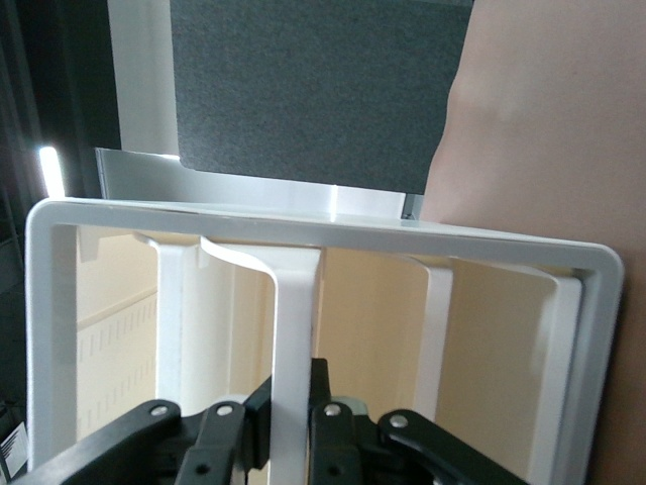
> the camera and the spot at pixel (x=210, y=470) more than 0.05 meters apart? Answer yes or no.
yes
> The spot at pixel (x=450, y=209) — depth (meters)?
About 0.480 meters from the camera.
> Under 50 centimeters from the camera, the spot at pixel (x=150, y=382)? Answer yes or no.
yes
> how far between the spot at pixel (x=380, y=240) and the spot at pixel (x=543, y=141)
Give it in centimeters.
My estimate is 18.5 centimeters.
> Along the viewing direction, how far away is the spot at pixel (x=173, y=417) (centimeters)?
Around 11.0 centimeters.
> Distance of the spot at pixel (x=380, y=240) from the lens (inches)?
7.2 inches.
